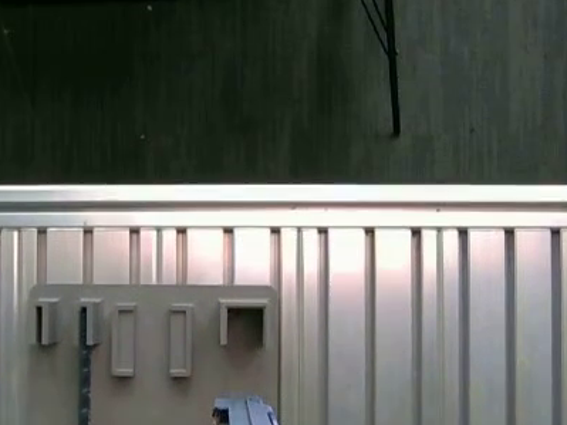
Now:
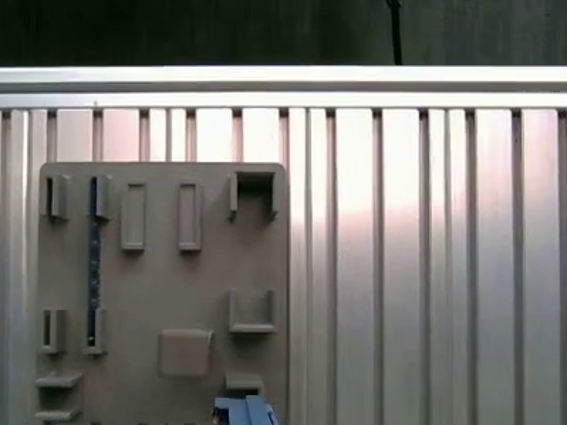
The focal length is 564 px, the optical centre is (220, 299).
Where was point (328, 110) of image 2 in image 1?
[321, 229]
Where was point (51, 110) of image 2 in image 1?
[41, 228]
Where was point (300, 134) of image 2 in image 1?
[292, 254]
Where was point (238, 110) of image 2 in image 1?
[229, 229]
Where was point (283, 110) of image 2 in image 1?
[275, 229]
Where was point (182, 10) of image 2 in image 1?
[178, 54]
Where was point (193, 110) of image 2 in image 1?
[184, 229]
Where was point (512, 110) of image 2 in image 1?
[505, 229]
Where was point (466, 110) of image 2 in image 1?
[459, 229]
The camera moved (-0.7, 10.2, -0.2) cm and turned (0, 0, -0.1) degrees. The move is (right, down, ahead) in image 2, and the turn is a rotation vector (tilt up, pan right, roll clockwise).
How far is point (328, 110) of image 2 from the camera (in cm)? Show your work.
Same point in image 1: (321, 229)
Lens distortion: small
With the camera's turn undone = (321, 229) rotated by (0, 0, 0.1) degrees = (321, 229)
Disparity in y = 229 - 110 = 119 px
Pixels from centre = 229 - 299 = -70 px
Depth = (focal length * move down - pixels from centre * move ahead) / disparity = (564 * 10.2 - (-70) * (-0.2)) / 119 = (5752.8 - 14) / 119 = 5738.8 / 119 = 48.2 cm
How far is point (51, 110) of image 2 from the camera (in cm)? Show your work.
Same point in image 1: (41, 228)
Lens distortion: small
With the camera's turn undone = (41, 228) rotated by (0, 0, 0.1) degrees = (41, 228)
Disparity in y = 228 - 110 = 118 px
Pixels from centre = 228 - 299 = -71 px
Depth = (focal length * move down - pixels from centre * move ahead) / disparity = (564 * 10.2 - (-71) * (-0.2)) / 118 = (5752.8 - 14.2) / 118 = 5738.6 / 118 = 48.6 cm
